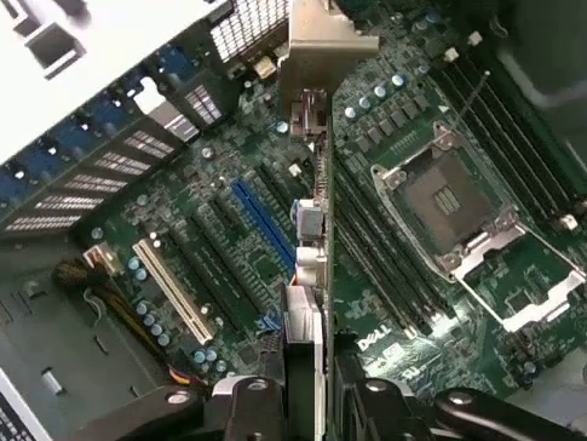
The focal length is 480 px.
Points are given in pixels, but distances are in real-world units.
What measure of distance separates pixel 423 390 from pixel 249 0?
28.7 centimetres

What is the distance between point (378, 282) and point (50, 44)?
29.0 cm

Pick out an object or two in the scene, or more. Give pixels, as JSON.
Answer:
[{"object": "silver metal bracket", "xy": [324, 35]}]

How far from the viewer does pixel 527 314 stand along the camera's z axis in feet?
0.999

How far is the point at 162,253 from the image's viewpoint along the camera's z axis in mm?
346

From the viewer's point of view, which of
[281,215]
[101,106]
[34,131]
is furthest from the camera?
[281,215]

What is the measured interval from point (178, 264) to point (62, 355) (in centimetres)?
11.2

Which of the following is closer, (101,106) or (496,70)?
(101,106)

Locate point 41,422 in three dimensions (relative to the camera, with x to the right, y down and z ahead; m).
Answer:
(-0.110, 0.088, 0.205)

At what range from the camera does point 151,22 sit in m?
0.196

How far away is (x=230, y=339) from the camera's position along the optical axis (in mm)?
348

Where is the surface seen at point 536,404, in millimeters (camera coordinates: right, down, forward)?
(185, 139, 368)

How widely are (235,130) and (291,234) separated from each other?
0.283ft

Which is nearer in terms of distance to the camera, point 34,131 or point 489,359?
point 34,131

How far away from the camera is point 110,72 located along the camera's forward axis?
19.6 centimetres

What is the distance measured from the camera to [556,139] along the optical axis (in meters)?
0.349

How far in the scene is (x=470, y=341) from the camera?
351 mm

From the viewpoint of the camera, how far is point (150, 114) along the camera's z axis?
0.245 meters
